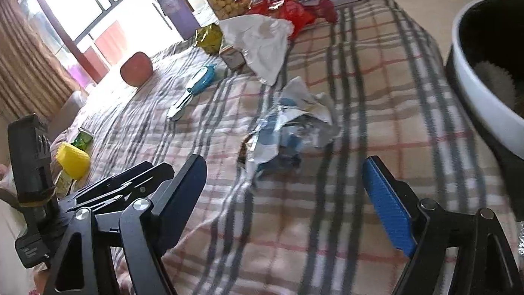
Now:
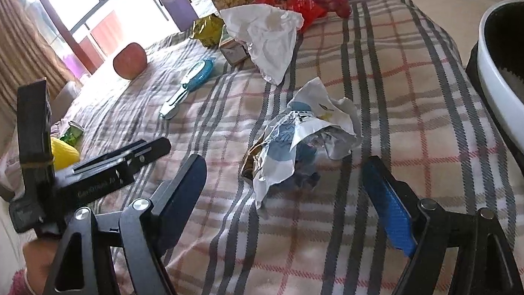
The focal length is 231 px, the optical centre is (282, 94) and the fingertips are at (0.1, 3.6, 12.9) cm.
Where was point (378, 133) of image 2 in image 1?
[357, 123]
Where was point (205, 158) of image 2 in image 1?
[207, 154]
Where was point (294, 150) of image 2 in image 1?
[277, 135]
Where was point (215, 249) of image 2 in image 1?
[216, 228]
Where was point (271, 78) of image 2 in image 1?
[266, 80]
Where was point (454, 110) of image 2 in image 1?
[424, 100]
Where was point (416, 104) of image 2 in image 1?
[391, 97]
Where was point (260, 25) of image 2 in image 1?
[253, 33]
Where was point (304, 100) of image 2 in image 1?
[290, 96]
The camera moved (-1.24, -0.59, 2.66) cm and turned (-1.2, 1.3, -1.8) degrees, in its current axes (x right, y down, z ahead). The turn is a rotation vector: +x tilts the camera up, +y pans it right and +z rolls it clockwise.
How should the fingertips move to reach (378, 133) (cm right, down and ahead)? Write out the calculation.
Match in image 1: (357, 123)
Lens distortion: too large to triangulate
Depth ≈ 14.8 cm
Right of the camera ≈ 6.7 cm
Down from the camera ≈ 2.7 cm
Offset = (right, down, depth) − fingertips = (6.7, 2.7, 14.8) − (0.1, 3.6, 12.9) = (6.6, -0.9, 1.9) cm
Between the fingers? no
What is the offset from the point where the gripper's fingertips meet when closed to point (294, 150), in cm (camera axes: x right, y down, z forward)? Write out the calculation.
Match in image 1: (277, 135)
Lens distortion: small
Corrected for the turn = (277, 135) rotated by (1.2, -1.3, 1.8) degrees = (271, 130)
Shift in x = 271 − 294 = -23 px
Pixels from centre = 271 − 282 = -11 px
Depth = (focal length × move right − pixels from centre × move ahead) ÷ shift = (231 × (-1.24) − (-11) × 2.66) ÷ (-23) = (-286.44 − (-29.26)) ÷ (-23) = -257.18 ÷ (-23) = 11.2 cm
Right of the camera = (x − centre x) × depth ÷ focal length = (294 − 282) × 11.2 ÷ 231 = 0.6 cm
Down from the camera = (y − centre y) × depth ÷ focal length = (150 − 94) × 11.2 ÷ 231 = 2.7 cm
Offset = (right, down, depth) − fingertips = (0.6, 2.7, 11.2) − (0.1, 3.6, 12.9) = (0.5, -0.9, -1.7) cm
Between the fingers? maybe
